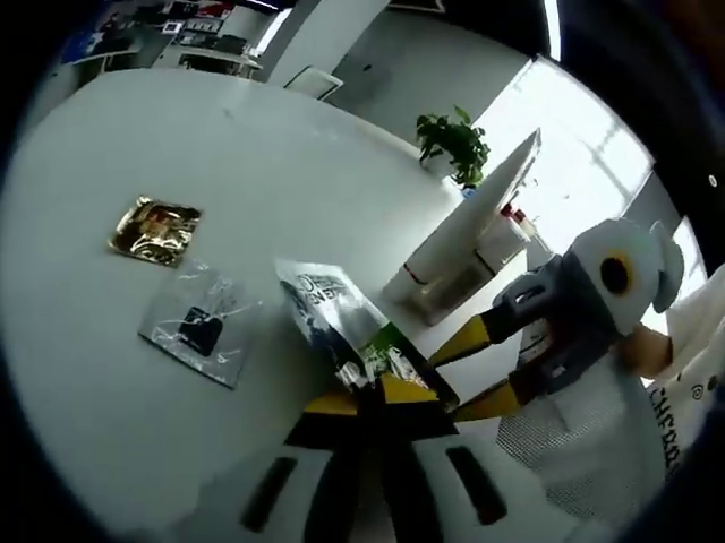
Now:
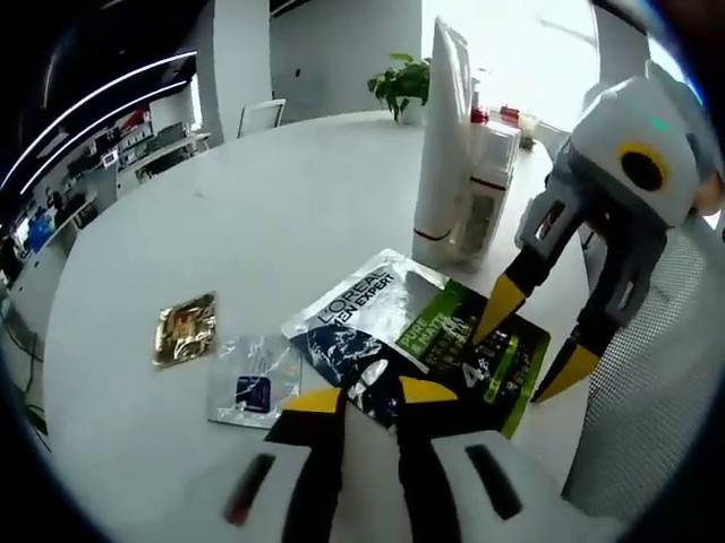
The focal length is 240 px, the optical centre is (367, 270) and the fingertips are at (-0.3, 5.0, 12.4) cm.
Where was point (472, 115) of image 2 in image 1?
[504, 208]
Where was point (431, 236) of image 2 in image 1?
[415, 277]
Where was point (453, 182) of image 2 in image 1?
[460, 248]
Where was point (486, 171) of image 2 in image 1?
[489, 253]
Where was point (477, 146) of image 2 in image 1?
[493, 231]
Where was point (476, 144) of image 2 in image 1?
[493, 229]
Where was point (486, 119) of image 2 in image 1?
[510, 215]
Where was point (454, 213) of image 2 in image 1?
[445, 270]
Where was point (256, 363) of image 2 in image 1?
[215, 302]
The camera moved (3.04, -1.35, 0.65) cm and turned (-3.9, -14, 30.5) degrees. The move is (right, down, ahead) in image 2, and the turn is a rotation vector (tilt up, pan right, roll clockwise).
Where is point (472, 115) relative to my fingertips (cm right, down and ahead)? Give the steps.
In image 1: (504, 208)
Lens distortion: too large to triangulate
Depth by eye ≈ 14.0 cm
Right of the camera ≈ 7.9 cm
Down from the camera ≈ -11.7 cm
Offset = (right, down, depth) - fingertips = (7.9, -11.7, 14.0) - (-0.3, 5.0, 12.4) = (8.2, -16.7, 1.6) cm
Between the fingers? no
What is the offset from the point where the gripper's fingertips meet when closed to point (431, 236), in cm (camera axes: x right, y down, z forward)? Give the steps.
In image 1: (415, 277)
Lens distortion: small
Without the rotation = (415, 277) rotated by (3.9, 14, -30.5) degrees = (470, 218)
Shift in x = 470 - 431 = 39 px
Pixels from centre = 470 - 367 = 103 px
Depth = (focal length * move right - pixels from centre * move ahead) / shift = (240 * 3.04 - 103 * 0.65) / 39 = (729.6 - 66.95) / 39 = 662.65 / 39 = 17.0 cm
Right of the camera = (x - centre x) * depth / focal length = (431 - 367) * 17.0 / 240 = 4.5 cm
Down from the camera = (y - centre y) * depth / focal length = (236 - 270) * 17.0 / 240 = -2.4 cm
Offset = (right, down, depth) - fingertips = (4.5, -2.4, 17.0) - (-0.3, 5.0, 12.4) = (4.8, -7.4, 4.6) cm
Between the fingers? no
